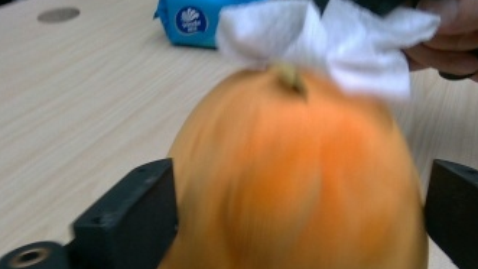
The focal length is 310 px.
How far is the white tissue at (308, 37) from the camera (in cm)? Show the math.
True size ≈ 6.9 cm
Edge pixels: (220, 21), (403, 55)
Size in the image = √((403 − 220)² + (55 − 21)²) = 186 px
Distance = focal length × true size ÷ size in the image = 310 × 6.9 ÷ 186 = 11.5 cm
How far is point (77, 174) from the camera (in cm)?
22.1
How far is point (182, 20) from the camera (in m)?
0.322
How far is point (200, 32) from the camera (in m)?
0.327
